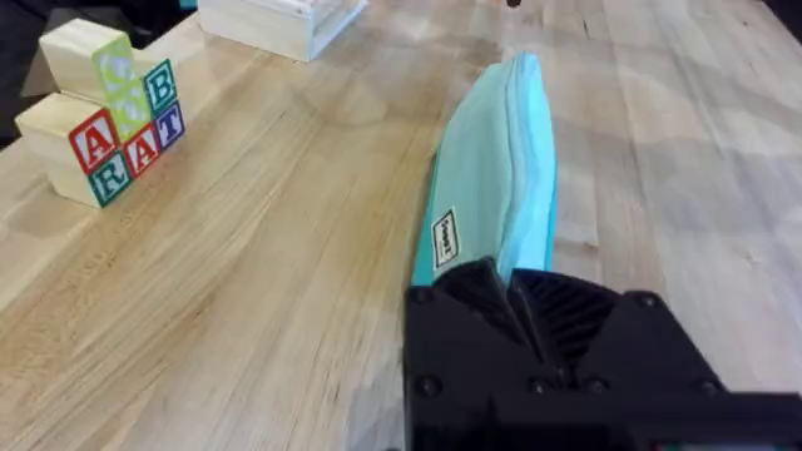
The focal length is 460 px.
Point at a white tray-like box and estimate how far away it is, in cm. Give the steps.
Position in the image: (288, 26)
Edges: (206, 30), (341, 30)
Size in the image = 341 - 206 = 135 px
Real size ~ 13.1 cm
Depth = focal length * real size / size in the image = 460 * 13.1 / 135 = 44.6 cm
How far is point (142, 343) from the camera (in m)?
0.23
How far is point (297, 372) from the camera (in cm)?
23.3
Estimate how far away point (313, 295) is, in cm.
26.5
